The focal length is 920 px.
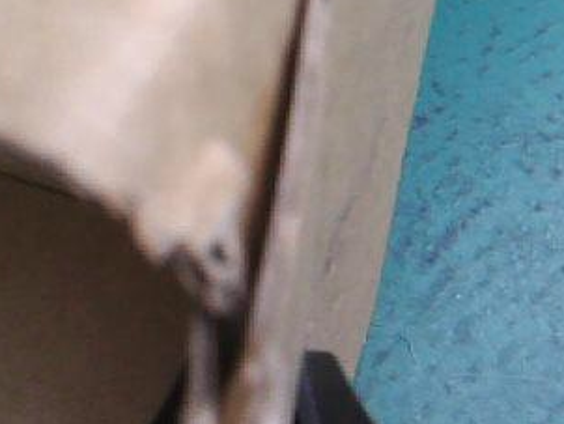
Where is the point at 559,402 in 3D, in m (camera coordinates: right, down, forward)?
(0.069, 0.048, 0.238)

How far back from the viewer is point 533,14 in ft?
0.928

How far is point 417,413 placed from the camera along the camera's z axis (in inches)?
9.37

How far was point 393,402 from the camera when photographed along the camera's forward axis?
9.42 inches

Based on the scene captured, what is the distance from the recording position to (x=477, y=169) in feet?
0.865

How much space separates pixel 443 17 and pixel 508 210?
6.6 cm

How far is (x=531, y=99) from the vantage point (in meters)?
0.272

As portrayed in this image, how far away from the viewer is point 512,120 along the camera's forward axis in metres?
0.269

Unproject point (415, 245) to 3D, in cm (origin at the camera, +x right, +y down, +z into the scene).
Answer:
(3.7, 0.9, 25.6)

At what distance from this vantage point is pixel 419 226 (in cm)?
25.8

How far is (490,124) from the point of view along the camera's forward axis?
0.269 meters

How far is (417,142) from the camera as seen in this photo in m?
0.268

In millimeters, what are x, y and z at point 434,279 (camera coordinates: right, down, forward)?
(41, 18, 252)
